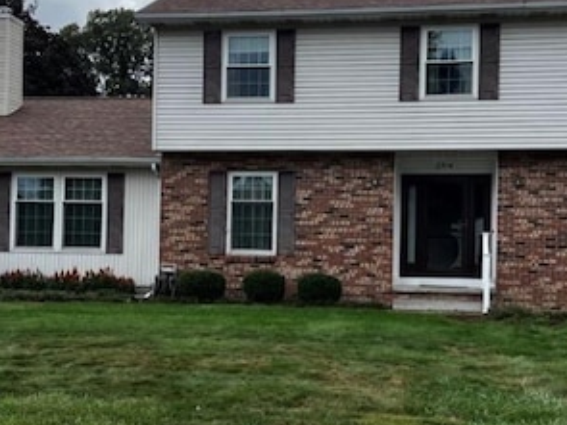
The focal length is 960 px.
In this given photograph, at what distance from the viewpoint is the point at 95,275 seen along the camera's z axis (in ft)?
63.2

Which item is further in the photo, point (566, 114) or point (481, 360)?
point (566, 114)

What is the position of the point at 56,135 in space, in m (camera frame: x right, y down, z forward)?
(-4.99, -1.69, 20.94)

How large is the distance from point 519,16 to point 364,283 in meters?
5.62

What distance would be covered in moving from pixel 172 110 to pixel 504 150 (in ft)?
20.9

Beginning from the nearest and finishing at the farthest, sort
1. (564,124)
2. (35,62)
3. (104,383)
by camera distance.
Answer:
(104,383)
(564,124)
(35,62)

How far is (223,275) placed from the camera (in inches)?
730

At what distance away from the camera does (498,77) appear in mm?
17793

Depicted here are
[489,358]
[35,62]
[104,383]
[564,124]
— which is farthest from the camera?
[35,62]

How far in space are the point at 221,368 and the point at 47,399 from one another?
2187 mm

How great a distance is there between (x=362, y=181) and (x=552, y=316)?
4.37 metres

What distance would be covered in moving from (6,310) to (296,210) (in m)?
5.88

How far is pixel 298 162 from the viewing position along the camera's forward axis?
61.0 feet

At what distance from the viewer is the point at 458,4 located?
17.7 meters

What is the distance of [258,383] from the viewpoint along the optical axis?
9.62 metres

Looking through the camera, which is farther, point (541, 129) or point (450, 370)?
point (541, 129)

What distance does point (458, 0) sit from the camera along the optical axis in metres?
17.9

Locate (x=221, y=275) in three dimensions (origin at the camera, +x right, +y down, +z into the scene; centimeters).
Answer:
(-119, 122, 1833)

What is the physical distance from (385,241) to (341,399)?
30.4 ft

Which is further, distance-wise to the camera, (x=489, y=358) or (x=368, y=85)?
(x=368, y=85)

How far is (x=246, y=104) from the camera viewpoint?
727 inches

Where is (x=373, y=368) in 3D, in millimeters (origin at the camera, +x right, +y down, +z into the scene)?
(1004, 1736, 10626)

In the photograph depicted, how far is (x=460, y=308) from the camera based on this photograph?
689 inches
